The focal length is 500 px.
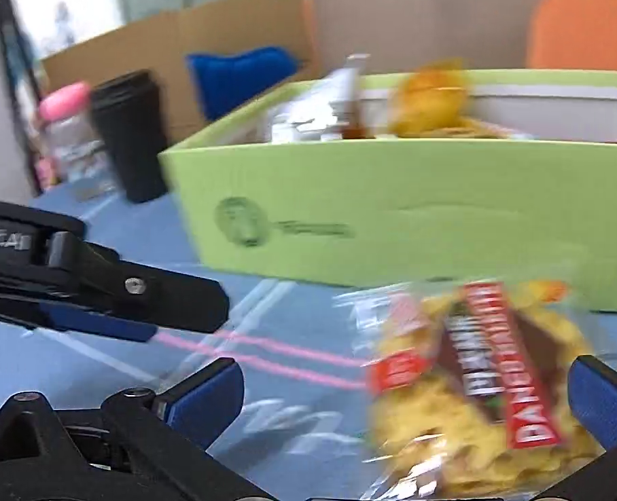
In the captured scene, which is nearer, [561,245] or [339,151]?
[561,245]

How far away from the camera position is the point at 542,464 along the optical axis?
0.389ft

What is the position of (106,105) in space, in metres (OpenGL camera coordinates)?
(-0.203, 0.138, -0.457)

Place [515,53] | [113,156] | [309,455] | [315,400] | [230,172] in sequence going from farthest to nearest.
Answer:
[515,53], [113,156], [230,172], [315,400], [309,455]

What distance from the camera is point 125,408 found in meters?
0.087

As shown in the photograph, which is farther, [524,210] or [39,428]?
[524,210]

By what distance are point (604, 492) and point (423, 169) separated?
7.55 inches

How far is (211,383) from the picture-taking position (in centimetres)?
11.1

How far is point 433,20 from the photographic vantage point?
2.438ft

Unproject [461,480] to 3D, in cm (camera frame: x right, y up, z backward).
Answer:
(3.9, -6.3, -12.3)

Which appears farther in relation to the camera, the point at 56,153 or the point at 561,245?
the point at 56,153

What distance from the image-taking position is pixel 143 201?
0.519 m

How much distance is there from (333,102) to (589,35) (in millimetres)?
464

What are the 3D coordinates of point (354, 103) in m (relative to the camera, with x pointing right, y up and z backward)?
(0.026, 0.088, -0.296)

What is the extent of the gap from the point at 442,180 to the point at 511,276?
60 mm

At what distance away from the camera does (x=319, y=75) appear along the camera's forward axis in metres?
0.840

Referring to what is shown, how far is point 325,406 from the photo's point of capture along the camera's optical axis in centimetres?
22.7

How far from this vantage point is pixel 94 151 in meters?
0.560

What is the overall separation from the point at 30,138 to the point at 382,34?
2.125 feet

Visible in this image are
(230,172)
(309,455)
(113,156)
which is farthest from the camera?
(113,156)

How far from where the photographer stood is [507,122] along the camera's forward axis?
346mm

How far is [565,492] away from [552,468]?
0.243ft
